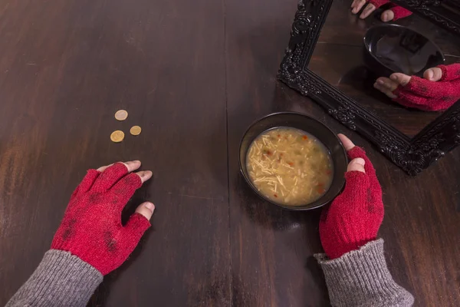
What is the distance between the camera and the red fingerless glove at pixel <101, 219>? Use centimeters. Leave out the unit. 56.2
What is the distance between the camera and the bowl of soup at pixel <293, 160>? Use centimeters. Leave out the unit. 63.2
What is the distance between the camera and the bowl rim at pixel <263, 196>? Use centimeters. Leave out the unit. 56.3
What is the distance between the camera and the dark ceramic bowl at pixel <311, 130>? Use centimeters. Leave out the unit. 63.4
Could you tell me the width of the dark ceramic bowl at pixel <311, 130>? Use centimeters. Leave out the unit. 16.3
